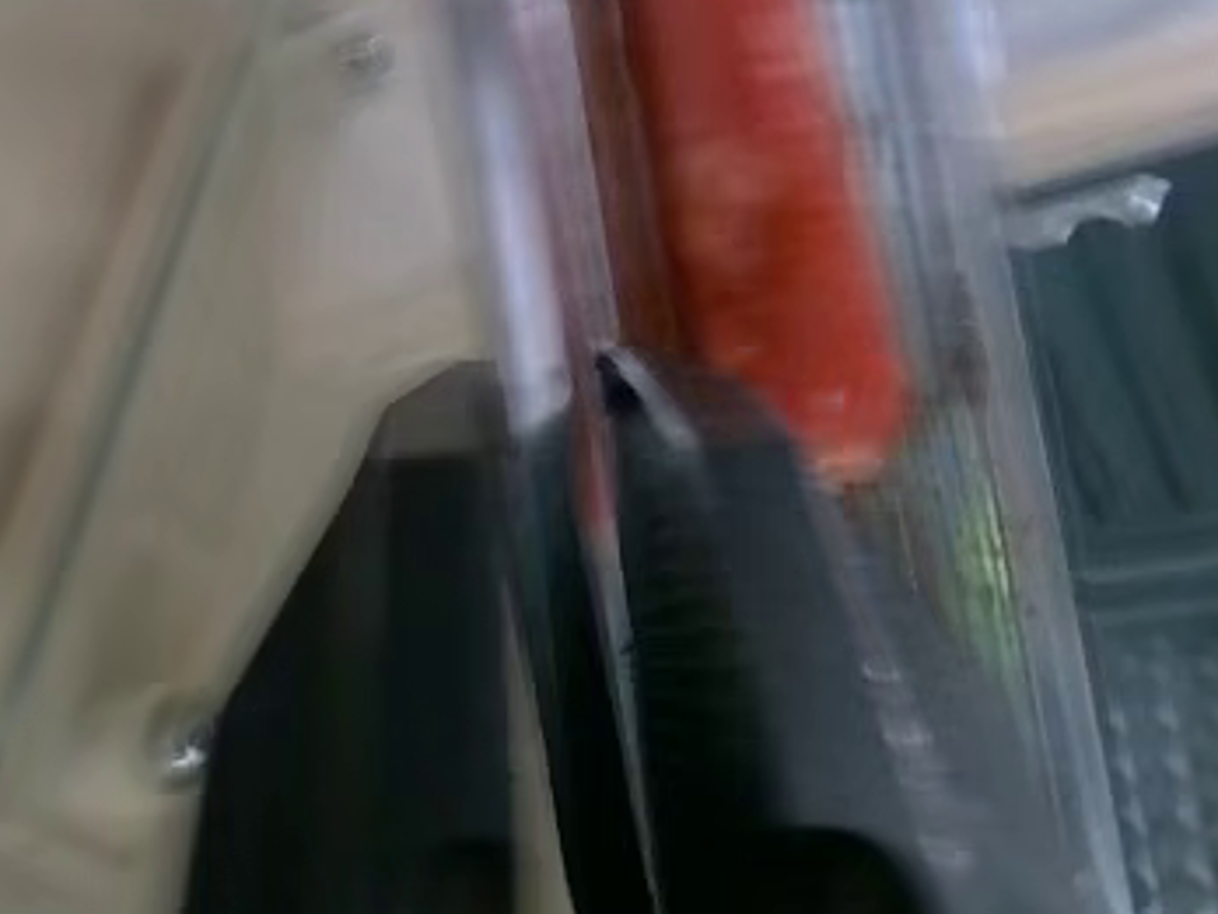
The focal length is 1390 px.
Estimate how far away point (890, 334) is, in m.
0.110
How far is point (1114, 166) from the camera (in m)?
0.305
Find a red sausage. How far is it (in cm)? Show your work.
Position in the image: (761, 218)
Edges: (632, 76), (820, 33)
Apparent size = √((820 − 632)² + (76 − 33)²) = 193 px
Physical size ≈ 1.6 cm
Distance from the camera = focal length × physical size / apparent size = 1390 × 1.6 / 193 = 11.5 cm
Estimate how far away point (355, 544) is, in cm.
7.1
